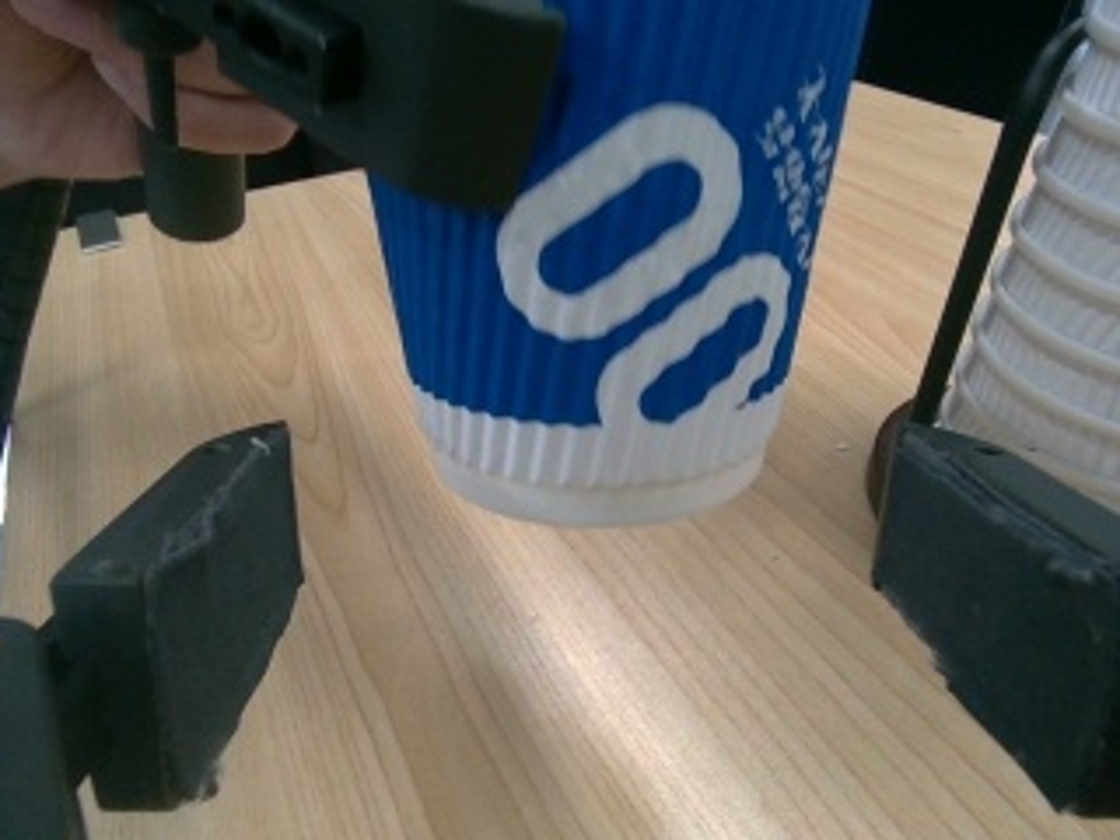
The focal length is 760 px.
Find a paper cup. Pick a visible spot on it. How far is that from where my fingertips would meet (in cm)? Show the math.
Where the fingertips would meet: pixel (579, 477), depth ≈ 11.2 cm
Paper cup: pixel (600, 306), depth ≈ 8.9 cm
Ahead = object depth - fingertip depth = 8.9 - 11.2 = -2.3 cm
Right of the fingertips ≈ 0.1 cm
Down from the fingertips ≈ -2.2 cm
Straight-line distance = √(ahead² + right² + down²) = √((-2.3)² + 0.1² + (-2.2)²) = 3.2 cm
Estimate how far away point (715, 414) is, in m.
0.100
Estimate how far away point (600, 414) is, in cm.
9.7
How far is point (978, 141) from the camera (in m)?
0.470
